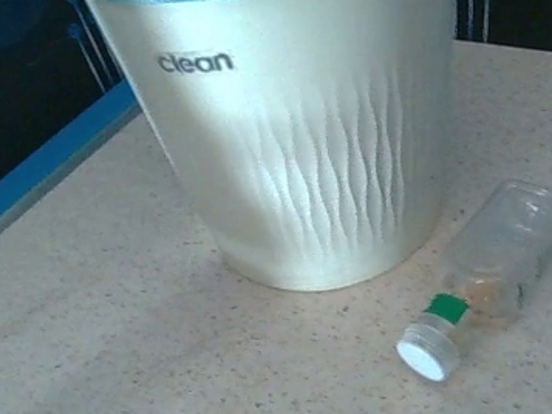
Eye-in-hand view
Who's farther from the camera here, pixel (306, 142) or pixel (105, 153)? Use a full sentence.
Between pixel (306, 142) and pixel (105, 153), the object deeper in the scene is pixel (105, 153).
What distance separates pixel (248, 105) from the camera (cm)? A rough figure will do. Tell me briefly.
The depth of pixel (248, 105) is 36 centimetres.
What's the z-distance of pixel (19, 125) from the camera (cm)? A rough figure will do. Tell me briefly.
The photo places pixel (19, 125) at a depth of 76 centimetres.
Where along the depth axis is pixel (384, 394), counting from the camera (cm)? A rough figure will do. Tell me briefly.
Along the camera's viewing axis, pixel (384, 394) is 42 centimetres out.
